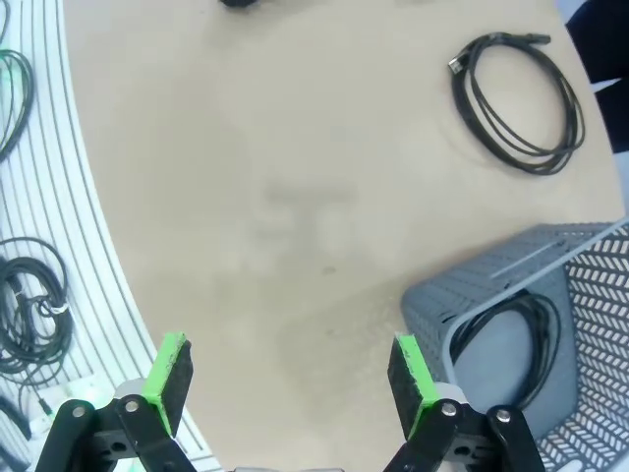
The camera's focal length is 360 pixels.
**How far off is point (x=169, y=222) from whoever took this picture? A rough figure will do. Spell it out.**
Thirty-one centimetres

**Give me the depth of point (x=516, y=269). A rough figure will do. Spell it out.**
Twenty-four centimetres

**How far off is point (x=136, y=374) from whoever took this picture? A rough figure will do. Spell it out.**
Forty-seven centimetres

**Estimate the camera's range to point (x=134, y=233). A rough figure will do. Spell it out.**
Thirty-one centimetres

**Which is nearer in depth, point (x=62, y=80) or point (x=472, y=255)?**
Point (x=472, y=255)

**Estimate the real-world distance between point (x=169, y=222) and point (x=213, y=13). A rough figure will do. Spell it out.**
Twenty-two centimetres

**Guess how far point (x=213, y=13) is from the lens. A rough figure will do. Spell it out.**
Thirty centimetres

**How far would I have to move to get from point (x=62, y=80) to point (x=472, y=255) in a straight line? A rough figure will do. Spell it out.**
Sixty-two centimetres

